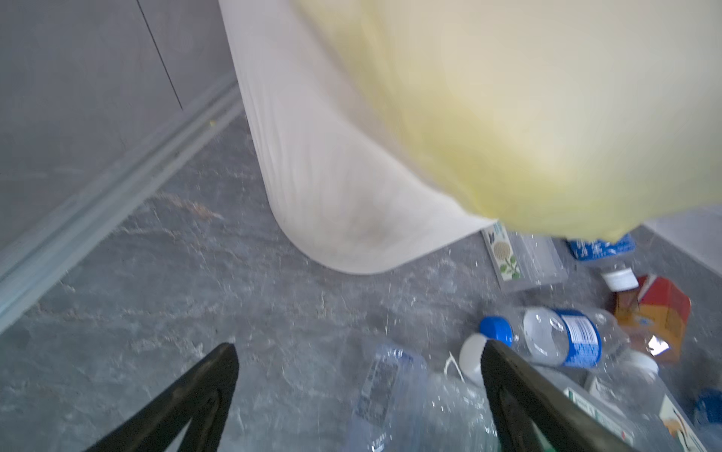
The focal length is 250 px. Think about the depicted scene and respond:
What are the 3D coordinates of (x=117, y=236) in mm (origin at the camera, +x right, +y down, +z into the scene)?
(-223, 19, 231)

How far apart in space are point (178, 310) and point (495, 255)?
0.344m

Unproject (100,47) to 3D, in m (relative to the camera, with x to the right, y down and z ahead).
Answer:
(-0.238, -0.142, 0.230)

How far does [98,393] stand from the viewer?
0.189 meters

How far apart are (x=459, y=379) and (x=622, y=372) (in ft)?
0.628

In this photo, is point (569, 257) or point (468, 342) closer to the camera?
point (468, 342)

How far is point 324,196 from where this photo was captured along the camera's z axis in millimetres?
138

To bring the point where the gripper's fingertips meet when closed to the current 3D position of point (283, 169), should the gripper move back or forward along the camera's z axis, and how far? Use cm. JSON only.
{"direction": "forward", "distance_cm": 5.1}

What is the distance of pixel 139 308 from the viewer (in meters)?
0.215

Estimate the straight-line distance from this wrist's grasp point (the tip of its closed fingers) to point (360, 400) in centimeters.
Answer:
17.4

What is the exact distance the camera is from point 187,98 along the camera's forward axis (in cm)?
34.1

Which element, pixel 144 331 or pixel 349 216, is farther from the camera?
pixel 144 331

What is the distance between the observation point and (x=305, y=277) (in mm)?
262

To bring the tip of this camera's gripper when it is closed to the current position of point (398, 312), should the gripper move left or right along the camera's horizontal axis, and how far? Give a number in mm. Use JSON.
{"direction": "right", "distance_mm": 42}

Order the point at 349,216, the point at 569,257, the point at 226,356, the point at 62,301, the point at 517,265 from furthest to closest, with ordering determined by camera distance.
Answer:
the point at 569,257 > the point at 517,265 > the point at 62,301 > the point at 349,216 > the point at 226,356

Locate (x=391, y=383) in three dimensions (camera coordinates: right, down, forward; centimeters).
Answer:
(3.0, 15.3, 24.4)

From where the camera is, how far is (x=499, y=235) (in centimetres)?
30.8

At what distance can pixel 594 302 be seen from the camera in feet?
1.168

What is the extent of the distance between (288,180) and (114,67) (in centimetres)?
25.0

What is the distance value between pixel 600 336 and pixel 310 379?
299 millimetres

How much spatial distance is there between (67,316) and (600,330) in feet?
1.618

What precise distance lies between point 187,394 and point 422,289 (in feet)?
0.836

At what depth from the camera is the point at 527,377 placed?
72 millimetres

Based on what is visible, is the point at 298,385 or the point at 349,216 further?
the point at 298,385

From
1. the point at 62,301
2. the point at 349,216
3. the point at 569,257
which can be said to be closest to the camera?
the point at 349,216

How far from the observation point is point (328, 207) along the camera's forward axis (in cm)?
14.5

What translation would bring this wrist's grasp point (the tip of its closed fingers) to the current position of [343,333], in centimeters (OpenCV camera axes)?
(-1.7, 5.9, 15.7)
